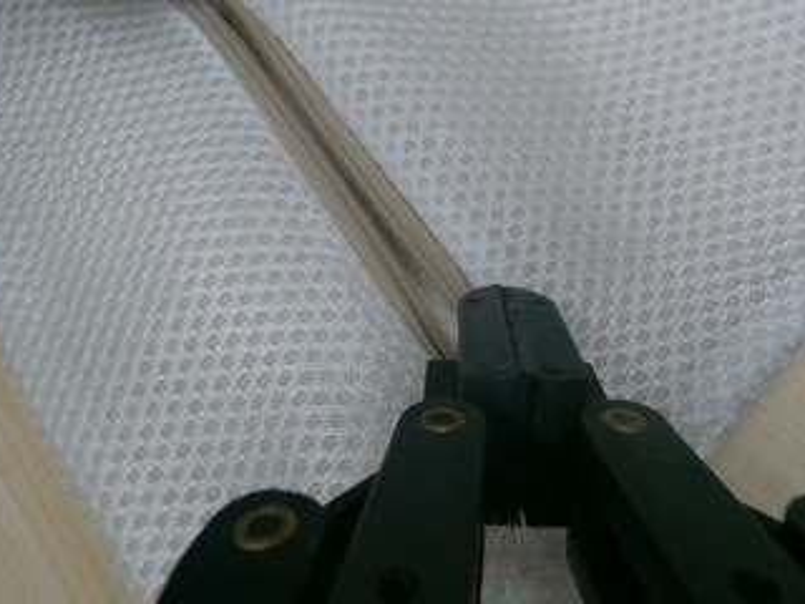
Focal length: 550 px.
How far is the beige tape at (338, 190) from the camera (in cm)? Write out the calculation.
Actual size ≈ 1.4 cm
Opposite edges: (311, 181), (361, 143)
Size in the image = √((361 - 311)² + (181 - 143)²) = 63 px
Depth = focal length · actual size / size in the image = 550 · 1.4 / 63 = 12.2 cm
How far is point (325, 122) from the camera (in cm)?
12.7
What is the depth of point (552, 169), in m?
0.12
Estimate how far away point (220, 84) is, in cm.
12.9
